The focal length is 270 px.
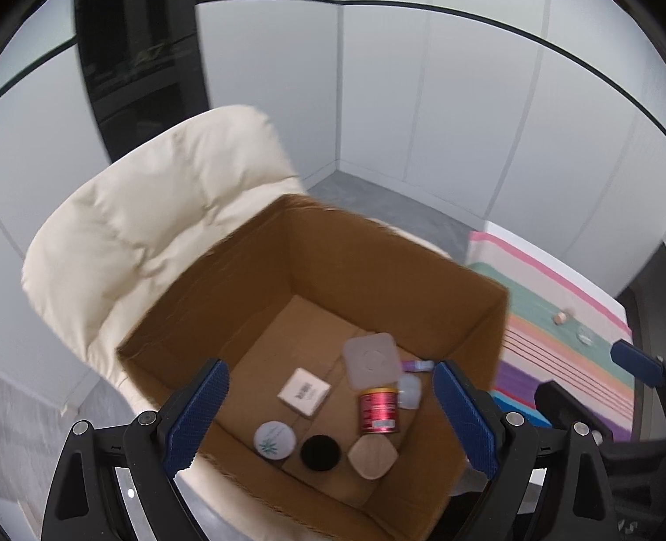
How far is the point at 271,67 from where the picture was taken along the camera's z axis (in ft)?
2.666

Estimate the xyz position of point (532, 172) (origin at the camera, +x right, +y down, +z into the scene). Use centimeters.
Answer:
(87.3, -44.6, 88.9)

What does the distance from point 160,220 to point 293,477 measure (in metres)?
0.432

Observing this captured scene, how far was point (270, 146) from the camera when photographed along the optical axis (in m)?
0.449

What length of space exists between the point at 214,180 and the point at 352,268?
0.282m

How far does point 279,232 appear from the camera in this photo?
0.366m

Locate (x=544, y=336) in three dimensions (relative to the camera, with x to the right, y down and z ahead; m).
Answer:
(0.412, 0.119, 0.393)

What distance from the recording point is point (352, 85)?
114.5cm

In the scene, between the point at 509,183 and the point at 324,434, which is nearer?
the point at 324,434

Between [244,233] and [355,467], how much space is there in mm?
335

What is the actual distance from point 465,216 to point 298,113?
968 millimetres

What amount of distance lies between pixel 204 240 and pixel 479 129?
3.769ft

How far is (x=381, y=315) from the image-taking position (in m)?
0.398

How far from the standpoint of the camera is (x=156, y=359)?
236mm

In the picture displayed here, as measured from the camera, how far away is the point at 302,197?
0.327m

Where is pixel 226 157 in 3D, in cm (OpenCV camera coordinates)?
(-18.2, -19.8, 41.2)

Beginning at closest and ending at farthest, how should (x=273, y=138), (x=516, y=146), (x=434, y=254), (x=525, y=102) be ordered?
1. (x=434, y=254)
2. (x=273, y=138)
3. (x=525, y=102)
4. (x=516, y=146)

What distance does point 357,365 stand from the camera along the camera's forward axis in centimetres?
37.7

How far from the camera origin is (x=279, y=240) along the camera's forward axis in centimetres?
37.6

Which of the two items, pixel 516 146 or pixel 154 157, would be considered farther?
pixel 516 146

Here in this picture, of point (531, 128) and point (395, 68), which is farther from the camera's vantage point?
point (395, 68)

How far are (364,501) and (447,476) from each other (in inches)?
8.09

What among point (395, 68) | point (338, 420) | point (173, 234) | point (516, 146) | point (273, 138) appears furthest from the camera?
point (395, 68)
